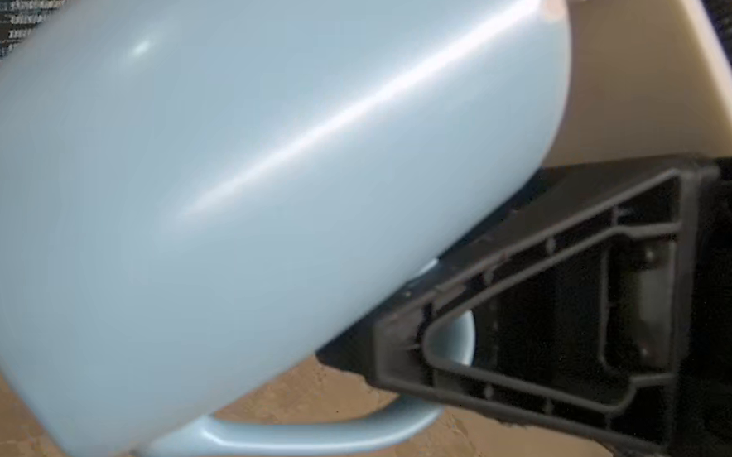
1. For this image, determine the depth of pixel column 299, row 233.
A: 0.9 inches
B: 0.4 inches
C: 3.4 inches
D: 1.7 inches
C
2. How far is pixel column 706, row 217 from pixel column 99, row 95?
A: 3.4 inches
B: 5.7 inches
B
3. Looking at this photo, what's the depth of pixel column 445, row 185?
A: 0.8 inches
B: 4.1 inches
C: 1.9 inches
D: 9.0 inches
B
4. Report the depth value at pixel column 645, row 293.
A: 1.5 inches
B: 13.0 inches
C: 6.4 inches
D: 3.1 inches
C
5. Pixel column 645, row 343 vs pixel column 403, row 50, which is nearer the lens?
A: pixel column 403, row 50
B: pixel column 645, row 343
A
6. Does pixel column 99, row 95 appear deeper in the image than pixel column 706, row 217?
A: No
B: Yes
A
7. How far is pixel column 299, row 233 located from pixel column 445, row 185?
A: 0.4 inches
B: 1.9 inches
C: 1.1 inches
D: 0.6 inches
C
